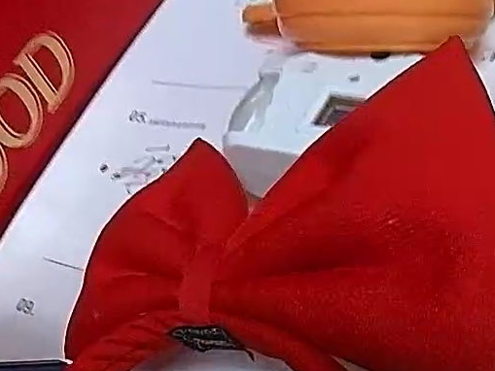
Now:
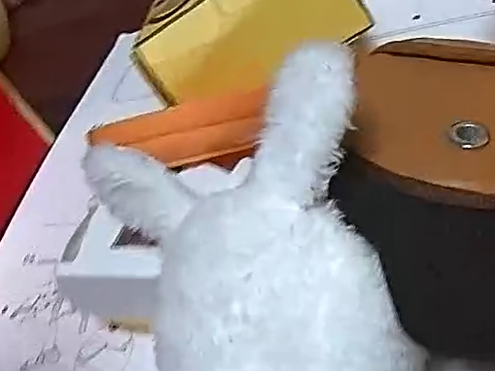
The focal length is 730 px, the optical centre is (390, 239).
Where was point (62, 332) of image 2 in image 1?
hidden
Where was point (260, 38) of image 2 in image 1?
out of view
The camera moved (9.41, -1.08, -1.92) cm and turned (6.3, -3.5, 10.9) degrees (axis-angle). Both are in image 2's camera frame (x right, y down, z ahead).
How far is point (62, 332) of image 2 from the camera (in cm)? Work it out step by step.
Same point in image 1: hidden, so can't triangulate
Depth by eye ≈ 32.8 cm
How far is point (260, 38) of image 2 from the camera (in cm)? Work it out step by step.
Same point in image 1: out of view, so can't triangulate
Depth by eye ≈ 30.9 cm
